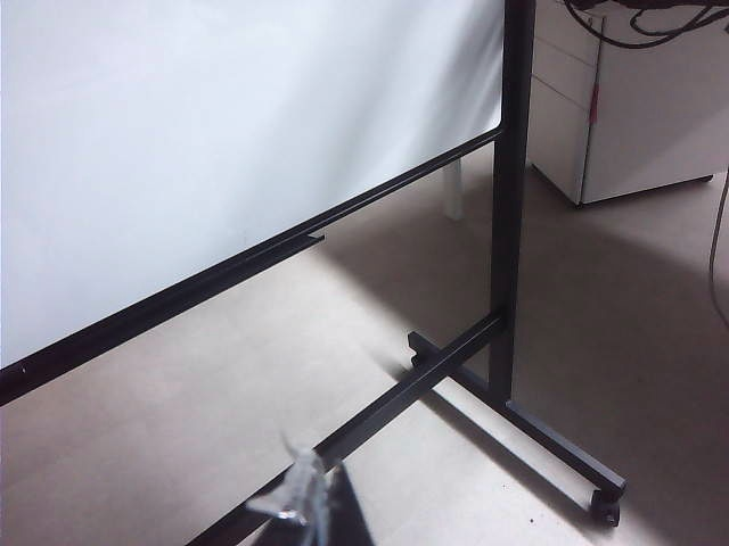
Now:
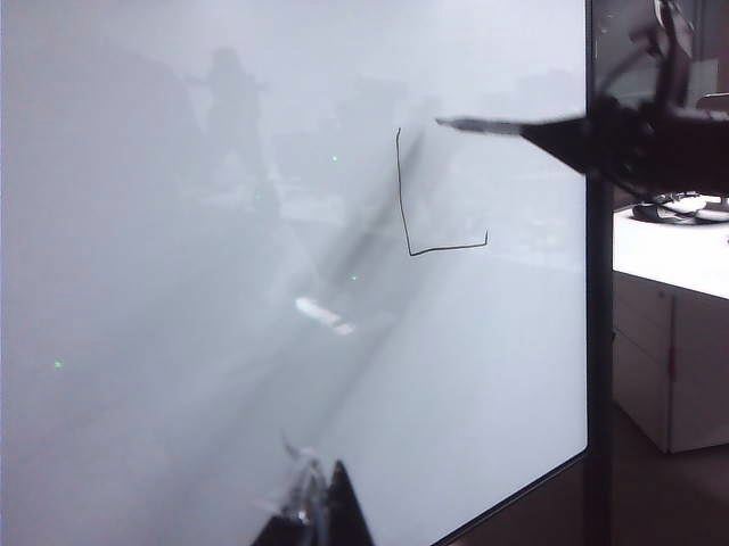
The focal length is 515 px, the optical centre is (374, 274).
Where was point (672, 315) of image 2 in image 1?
[599, 50]
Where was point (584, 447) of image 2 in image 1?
[498, 124]
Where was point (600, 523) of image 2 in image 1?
[510, 216]
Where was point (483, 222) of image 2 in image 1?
out of view
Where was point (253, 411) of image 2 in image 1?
out of view
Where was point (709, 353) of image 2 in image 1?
[632, 91]
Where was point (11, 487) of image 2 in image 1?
out of view
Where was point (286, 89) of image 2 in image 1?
out of view
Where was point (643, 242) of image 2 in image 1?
out of view
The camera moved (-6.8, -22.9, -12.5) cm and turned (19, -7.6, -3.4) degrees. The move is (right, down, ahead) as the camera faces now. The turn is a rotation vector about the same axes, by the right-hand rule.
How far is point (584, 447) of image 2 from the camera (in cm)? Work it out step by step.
Match in image 1: (498, 124)
Lens distortion: small
Without the rotation = (498, 124) rotated by (-19, 7.6, 3.4) degrees = (571, 306)
Parallax in y = 306 - 447 = -141 px
Pixels from centre = 306 - 274 = 32 px
Depth = (focal length * move down - pixels from centre * move ahead) / parallax = (515 * (-22.9) - 32 * (-12.5)) / (-141) = (-11793.5 - (-400)) / (-141) = -11393.5 / (-141) = 80.8 cm
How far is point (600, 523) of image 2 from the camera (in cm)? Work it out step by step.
Match in image 1: (510, 216)
Lens distortion: small
Without the rotation = (510, 216) rotated by (-19, 7.6, 3.4) degrees = (589, 401)
Parallax in y = 401 - 523 = -122 px
Pixels from centre = 401 - 274 = 127 px
Depth = (focal length * move down - pixels from centre * move ahead) / parallax = (515 * (-22.9) - 127 * (-12.5)) / (-122) = (-11793.5 - (-1587.5)) / (-122) = -10206 / (-122) = 83.7 cm
